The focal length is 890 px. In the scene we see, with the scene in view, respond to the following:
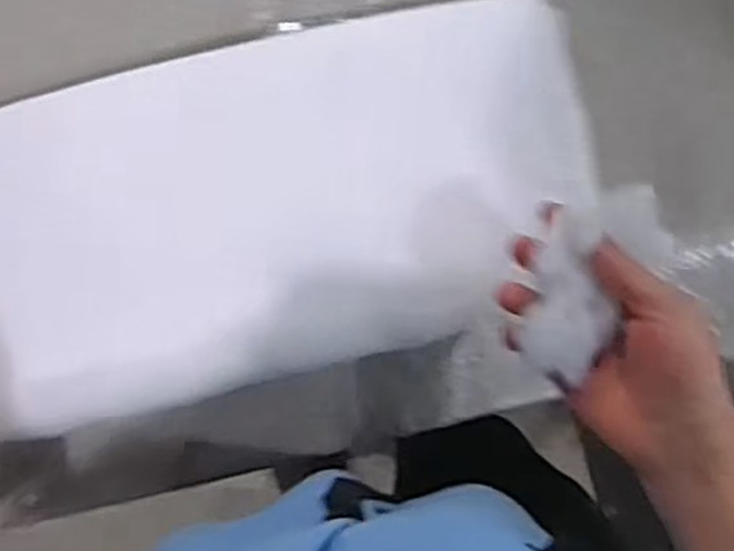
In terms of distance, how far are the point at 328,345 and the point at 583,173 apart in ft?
0.694

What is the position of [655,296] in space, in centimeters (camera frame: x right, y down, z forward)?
(16.3, 1.2, 49.6)

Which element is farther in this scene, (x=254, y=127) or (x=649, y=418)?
(x=254, y=127)

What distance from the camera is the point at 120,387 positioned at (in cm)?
56.3

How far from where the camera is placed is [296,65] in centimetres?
54.2

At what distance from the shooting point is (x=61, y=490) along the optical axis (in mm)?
619

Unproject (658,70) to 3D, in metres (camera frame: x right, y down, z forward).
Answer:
(0.235, -0.165, 0.709)

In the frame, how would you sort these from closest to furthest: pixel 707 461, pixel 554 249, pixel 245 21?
pixel 707 461 → pixel 554 249 → pixel 245 21

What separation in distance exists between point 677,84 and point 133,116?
42.8 cm

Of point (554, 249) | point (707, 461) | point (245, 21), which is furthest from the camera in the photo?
point (245, 21)

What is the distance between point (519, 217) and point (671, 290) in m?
0.130

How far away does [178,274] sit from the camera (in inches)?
21.92

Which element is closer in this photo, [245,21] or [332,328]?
[332,328]

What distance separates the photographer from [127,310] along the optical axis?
1.836 ft

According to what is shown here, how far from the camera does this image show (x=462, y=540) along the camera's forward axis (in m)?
0.427

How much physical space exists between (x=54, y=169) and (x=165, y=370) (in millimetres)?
142

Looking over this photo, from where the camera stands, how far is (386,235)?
22.44 inches

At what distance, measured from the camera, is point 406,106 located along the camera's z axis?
56.4 centimetres

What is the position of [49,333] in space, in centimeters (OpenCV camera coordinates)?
(-19.7, 3.6, 55.9)

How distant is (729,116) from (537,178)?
0.206 metres

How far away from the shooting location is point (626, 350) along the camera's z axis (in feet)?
1.665

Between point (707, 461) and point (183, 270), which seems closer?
point (707, 461)

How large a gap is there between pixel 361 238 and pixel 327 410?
0.149m
